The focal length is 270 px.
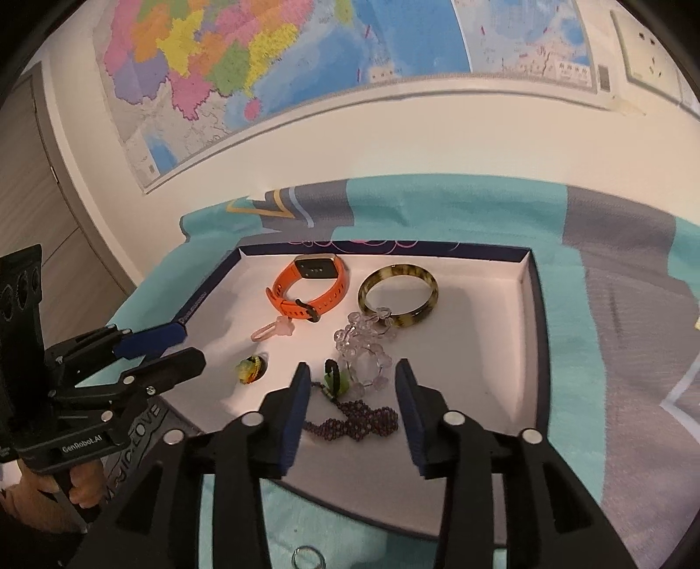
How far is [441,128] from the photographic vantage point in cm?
22.3

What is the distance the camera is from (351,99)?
0.768ft

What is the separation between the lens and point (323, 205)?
0.334 meters

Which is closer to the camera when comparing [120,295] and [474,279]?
[474,279]

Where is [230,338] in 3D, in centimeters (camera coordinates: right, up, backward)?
(-10.9, -3.2, -22.5)

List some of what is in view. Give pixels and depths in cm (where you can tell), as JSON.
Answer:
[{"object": "purple beaded bracelet", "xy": [354, 422]}, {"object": "clear bead bracelet", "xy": [365, 350]}, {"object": "green bead", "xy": [334, 381], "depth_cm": 15.5}, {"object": "green stone ring", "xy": [250, 369]}, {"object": "silver ring", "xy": [306, 557]}, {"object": "white tray", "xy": [481, 350], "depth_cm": 15.4}]

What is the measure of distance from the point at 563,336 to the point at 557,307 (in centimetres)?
2.6

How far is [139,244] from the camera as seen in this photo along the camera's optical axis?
0.806 meters

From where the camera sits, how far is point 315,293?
235 mm

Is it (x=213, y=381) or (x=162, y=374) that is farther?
(x=213, y=381)

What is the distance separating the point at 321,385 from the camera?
16.7 centimetres

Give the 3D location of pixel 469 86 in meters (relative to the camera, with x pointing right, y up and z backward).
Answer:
(0.113, 0.208, -0.176)

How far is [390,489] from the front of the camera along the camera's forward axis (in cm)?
11.2

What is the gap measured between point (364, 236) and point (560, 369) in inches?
9.52

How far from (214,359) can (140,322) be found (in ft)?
0.705

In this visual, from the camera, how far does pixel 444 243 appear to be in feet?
0.628

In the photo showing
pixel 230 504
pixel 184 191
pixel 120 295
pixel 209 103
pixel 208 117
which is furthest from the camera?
pixel 120 295

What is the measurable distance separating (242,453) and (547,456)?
87mm
